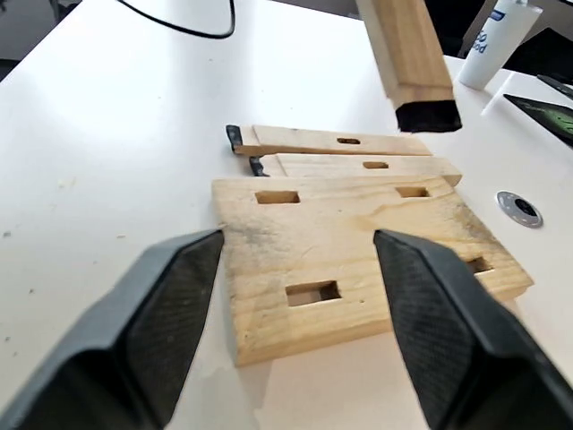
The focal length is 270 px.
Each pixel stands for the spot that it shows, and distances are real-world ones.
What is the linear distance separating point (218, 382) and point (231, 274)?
5.7cm

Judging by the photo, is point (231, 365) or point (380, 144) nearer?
point (231, 365)

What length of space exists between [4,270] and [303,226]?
181 millimetres

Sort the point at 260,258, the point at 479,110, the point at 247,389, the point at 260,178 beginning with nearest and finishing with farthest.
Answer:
1. the point at 247,389
2. the point at 260,258
3. the point at 260,178
4. the point at 479,110

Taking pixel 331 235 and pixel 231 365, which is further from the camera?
pixel 331 235

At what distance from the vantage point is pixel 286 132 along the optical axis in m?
0.286

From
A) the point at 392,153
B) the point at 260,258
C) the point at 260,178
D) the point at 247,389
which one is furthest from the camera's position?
the point at 392,153

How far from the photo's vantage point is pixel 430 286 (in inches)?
2.54

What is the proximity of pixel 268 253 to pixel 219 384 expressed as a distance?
0.251 feet

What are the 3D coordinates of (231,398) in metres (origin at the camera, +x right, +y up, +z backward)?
(-0.031, -0.087, -0.141)

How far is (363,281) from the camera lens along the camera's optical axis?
0.583ft

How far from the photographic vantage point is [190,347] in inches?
2.96

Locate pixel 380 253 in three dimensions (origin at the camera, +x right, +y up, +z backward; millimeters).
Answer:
(33, -9, -100)

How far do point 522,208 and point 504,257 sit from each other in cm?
14.9

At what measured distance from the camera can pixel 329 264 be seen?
180 millimetres

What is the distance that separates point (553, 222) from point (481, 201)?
0.099m

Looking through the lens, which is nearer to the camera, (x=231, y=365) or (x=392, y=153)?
(x=231, y=365)

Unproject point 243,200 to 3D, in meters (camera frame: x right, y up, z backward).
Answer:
(-0.035, 0.021, -0.199)

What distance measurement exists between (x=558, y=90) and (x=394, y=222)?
1.056 metres

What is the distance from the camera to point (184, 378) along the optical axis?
0.073 meters

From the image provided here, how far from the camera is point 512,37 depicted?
0.541 meters

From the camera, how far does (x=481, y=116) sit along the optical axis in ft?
1.682

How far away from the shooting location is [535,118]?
22.99 inches
